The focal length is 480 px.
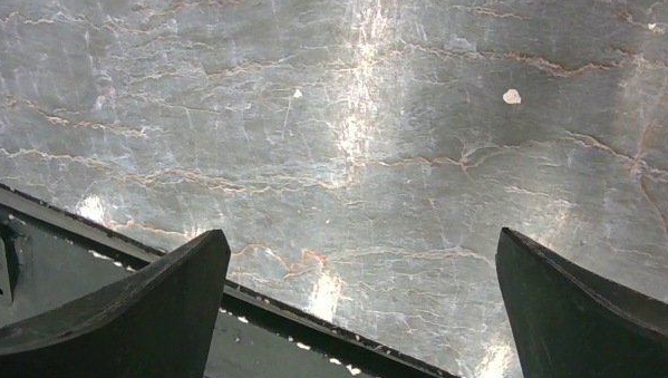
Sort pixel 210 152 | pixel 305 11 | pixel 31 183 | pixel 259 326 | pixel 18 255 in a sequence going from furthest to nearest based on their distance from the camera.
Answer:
pixel 18 255, pixel 31 183, pixel 259 326, pixel 210 152, pixel 305 11

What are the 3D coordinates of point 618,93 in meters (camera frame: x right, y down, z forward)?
(0.110, -0.037, 0.177)

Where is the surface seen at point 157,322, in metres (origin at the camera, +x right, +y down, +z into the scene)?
(-0.036, 0.028, 0.101)

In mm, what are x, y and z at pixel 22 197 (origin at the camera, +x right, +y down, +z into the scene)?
(-214, 6, 345)

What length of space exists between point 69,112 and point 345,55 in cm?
18.2

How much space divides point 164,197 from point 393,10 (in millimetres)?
174

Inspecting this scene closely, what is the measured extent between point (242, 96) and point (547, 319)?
0.606 feet

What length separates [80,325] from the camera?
0.082 meters

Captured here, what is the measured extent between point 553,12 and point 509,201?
80 millimetres

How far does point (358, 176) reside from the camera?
0.773 feet

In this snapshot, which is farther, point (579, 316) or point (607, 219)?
point (607, 219)

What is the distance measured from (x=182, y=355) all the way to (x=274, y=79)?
0.151m

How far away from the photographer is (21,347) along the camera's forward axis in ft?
0.220

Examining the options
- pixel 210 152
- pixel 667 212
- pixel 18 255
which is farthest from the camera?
pixel 18 255

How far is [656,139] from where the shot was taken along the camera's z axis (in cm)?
17.8

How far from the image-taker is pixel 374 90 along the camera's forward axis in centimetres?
21.7

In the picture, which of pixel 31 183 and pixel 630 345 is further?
pixel 31 183

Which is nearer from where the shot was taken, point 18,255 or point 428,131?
point 428,131

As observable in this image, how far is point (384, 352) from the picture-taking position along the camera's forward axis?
271 mm

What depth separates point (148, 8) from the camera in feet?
0.814

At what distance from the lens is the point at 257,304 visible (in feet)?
0.970

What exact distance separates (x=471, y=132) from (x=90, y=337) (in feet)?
0.551

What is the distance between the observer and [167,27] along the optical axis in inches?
9.76
